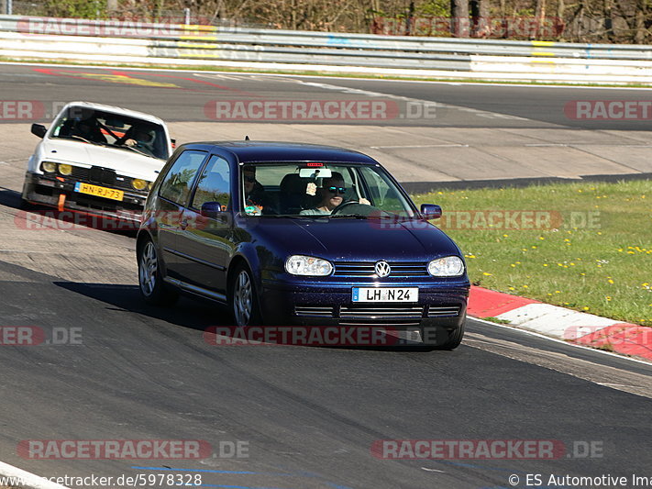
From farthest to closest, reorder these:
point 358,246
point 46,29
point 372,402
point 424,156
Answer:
1. point 46,29
2. point 424,156
3. point 358,246
4. point 372,402

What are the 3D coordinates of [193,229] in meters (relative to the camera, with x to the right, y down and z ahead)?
(-1.17, -0.13, 20.40)

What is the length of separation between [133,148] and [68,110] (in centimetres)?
147

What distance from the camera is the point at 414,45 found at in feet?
239

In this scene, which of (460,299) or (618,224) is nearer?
(460,299)

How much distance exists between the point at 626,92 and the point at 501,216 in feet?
123

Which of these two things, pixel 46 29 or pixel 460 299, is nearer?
pixel 460 299

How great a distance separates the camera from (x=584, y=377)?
17347mm

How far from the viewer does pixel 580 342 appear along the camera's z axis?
70.4ft

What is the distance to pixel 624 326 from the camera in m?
22.2

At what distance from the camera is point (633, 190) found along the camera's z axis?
1680 inches

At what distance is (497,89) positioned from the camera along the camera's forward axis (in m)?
71.3

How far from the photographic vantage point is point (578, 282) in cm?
2624

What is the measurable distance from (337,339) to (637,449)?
5.70 metres

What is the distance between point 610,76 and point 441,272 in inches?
2297

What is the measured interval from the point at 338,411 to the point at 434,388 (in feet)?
5.69

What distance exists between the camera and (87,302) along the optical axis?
21.0 metres

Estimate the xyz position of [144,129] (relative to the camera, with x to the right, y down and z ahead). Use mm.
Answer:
(-2636, -1664, 33558)

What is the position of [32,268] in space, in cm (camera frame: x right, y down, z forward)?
(-308, 25, 2428)

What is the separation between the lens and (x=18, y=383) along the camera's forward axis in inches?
579

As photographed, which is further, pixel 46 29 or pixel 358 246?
pixel 46 29

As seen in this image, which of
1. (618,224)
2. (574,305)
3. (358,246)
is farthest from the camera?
(618,224)

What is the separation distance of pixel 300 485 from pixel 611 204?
28536mm
